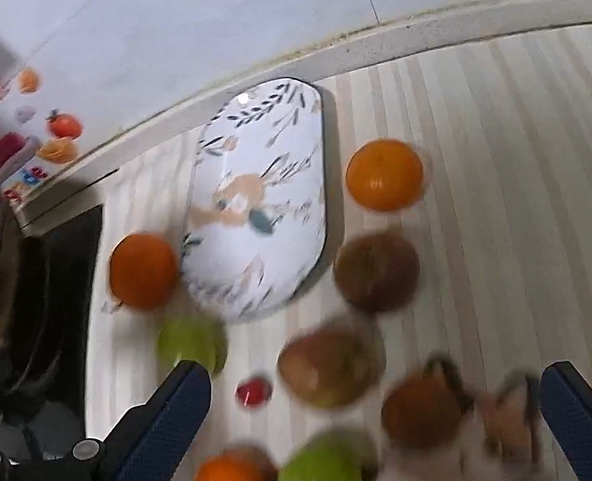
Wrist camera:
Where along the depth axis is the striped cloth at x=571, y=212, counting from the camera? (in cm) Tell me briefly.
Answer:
Close to 26.5 cm.
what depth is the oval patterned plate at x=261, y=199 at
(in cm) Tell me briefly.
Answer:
That's 40.4 cm.
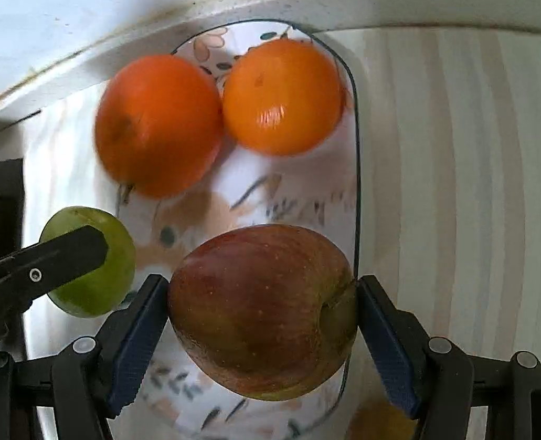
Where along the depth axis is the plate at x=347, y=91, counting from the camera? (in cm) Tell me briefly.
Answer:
Close to 16.4 cm.
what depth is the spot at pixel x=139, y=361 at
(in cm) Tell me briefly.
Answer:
That's 8.3 cm.
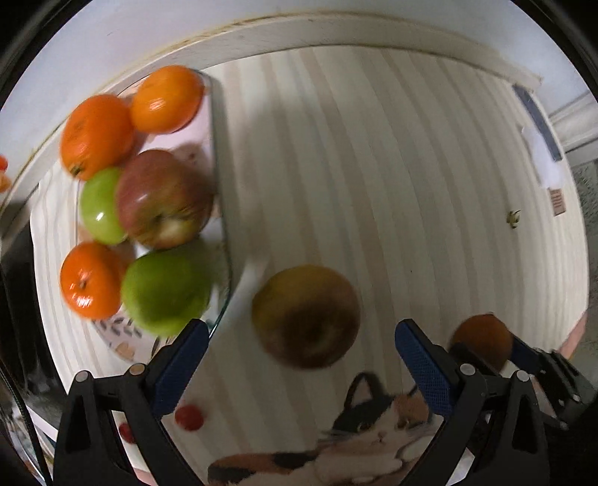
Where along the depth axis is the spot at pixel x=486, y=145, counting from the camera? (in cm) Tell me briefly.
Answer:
Close to 18.2 cm.
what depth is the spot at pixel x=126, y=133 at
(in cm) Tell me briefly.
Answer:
That's 12.7 cm.
